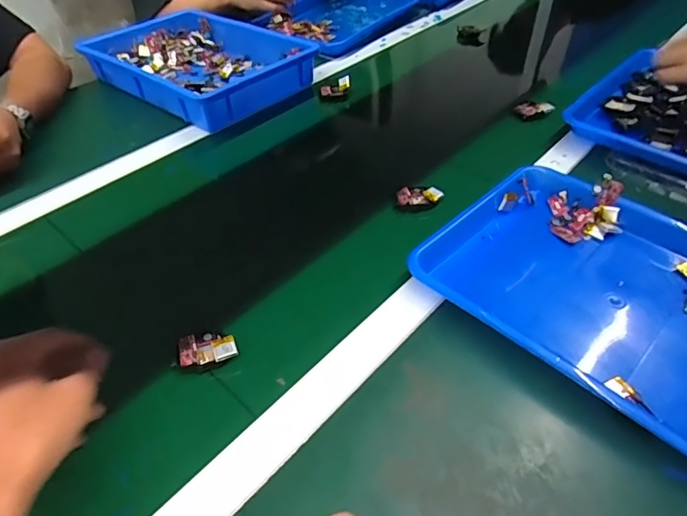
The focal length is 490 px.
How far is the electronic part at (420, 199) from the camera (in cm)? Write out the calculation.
Opposite edges: (395, 196), (444, 196)
Physical span ~ 5.9 cm
Apparent span = 444 - 395 = 49 px
Depth = focal length * physical span / apparent span = 490 * 5.9 / 49 = 59.0 cm
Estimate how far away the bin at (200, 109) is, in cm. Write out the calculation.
Opposite edges: (81, 40), (287, 99)
Physical span ~ 37.2 cm
Apparent span = sqrt((287 - 81)**2 + (99 - 40)**2) = 214 px
Depth = focal length * physical span / apparent span = 490 * 37.2 / 214 = 85.2 cm
